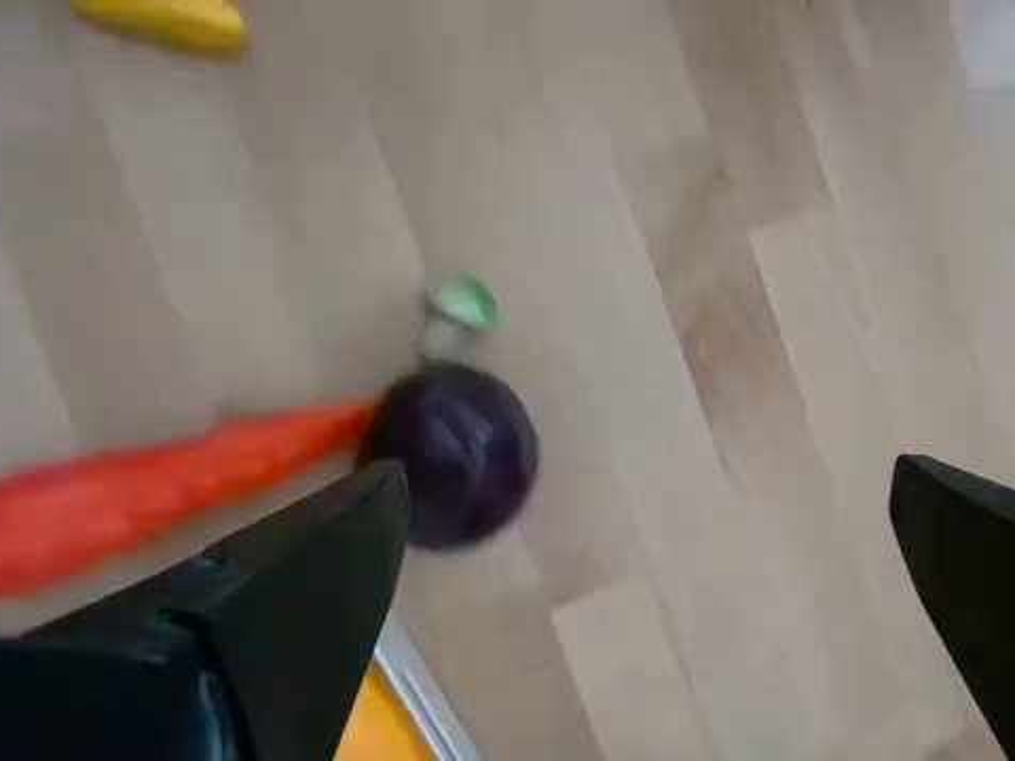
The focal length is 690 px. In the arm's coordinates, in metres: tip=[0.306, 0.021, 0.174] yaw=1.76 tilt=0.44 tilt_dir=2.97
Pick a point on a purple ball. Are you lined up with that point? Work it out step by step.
Purple ball: at (455, 449)
Going straight down, the gripper lands at: (542, 455)
Error right in the picture: about -0.031 m
Error up in the picture: about 0.003 m
Picture right, in the arm's axes = (cos(yaw), sin(yaw)) = (cos(1.76), sin(1.76)) = (-0.188, 0.982)
Picture up, in the arm's axes = (-sin(yaw), cos(yaw)) = (-0.982, -0.188)
Move = error right * picture right + error up * picture up = -0.031 * (-0.188, 0.982) + 0.003 * (-0.982, -0.188) = (0.003, -0.031) m
Goal = tip + move = (0.306, 0.021) + (0.003, -0.031) = (0.309, -0.010) m
Length of the move = sqrt(0.003^2 + (-0.031)^2) = 0.031 m
Lined up (within 0.02 m)? 0.031 >= 0.02, so no
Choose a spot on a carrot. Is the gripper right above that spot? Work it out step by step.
Carrot: at (123, 504)
Going straight down, the gripper lands at: (542, 455)
Error right in the picture: about -0.141 m
Error up in the picture: about -0.016 m
Picture right, in the arm's axes = (cos(yaw), sin(yaw)) = (cos(1.76), sin(1.76)) = (-0.188, 0.982)
Picture up, in the arm's axes = (-sin(yaw), cos(yaw)) = (-0.982, -0.188)
Move = error right * picture right + error up * picture up = -0.141 * (-0.188, 0.982) + (-0.016) * (-0.982, -0.188) = (0.042, -0.135) m
Goal = tip + move = (0.306, 0.021) + (0.042, -0.135) = (0.348, -0.114) m
Length of the move = sqrt(0.042^2 + (-0.135)^2) = 0.141 m
Lined up (within 0.02 m)? 0.141 >= 0.02, so no
